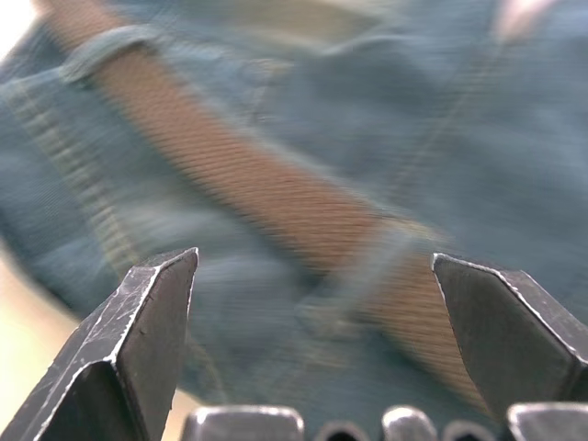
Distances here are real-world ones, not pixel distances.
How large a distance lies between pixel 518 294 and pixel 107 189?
0.186 m

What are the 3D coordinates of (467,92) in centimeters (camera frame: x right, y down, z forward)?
(9.0, -6.5, 18.5)

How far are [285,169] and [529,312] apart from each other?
124 millimetres

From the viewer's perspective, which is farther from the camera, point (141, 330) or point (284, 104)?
point (284, 104)

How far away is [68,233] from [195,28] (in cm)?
13.9

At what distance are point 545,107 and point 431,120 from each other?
0.060 meters

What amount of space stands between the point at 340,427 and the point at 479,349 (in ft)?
0.143

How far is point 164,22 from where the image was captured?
216mm

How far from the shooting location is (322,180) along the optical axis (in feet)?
0.556

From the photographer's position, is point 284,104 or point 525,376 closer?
point 525,376

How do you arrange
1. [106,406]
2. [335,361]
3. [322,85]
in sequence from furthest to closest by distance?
[322,85] → [335,361] → [106,406]

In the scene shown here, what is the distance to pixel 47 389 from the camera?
53mm

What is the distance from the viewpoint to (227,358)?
156 millimetres

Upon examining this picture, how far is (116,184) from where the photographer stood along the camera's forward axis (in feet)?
0.617

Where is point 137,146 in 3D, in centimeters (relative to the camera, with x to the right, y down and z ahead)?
(-8.5, -3.9, 19.5)

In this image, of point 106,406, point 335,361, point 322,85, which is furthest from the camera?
point 322,85

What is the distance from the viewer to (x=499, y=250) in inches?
6.24

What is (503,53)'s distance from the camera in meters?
0.194

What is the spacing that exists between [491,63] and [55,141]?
243 millimetres

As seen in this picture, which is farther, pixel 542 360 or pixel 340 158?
pixel 340 158

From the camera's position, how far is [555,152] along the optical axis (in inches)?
6.76

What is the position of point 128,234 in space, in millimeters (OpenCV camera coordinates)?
(-82, 8, 178)

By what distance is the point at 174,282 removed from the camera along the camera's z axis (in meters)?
0.084
